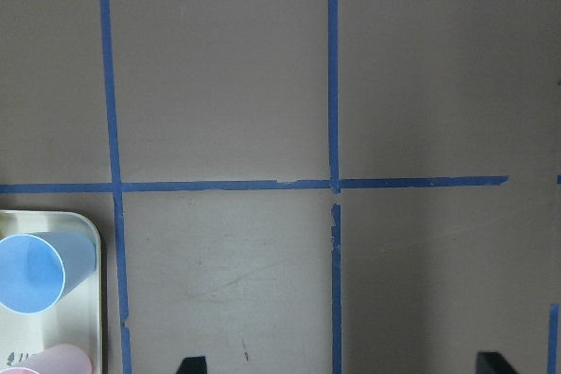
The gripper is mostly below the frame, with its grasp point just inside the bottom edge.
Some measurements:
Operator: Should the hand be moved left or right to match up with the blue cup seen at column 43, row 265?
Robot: left
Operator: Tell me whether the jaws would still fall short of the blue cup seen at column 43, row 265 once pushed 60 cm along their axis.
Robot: no
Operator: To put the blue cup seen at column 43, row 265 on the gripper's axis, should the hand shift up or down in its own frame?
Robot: down
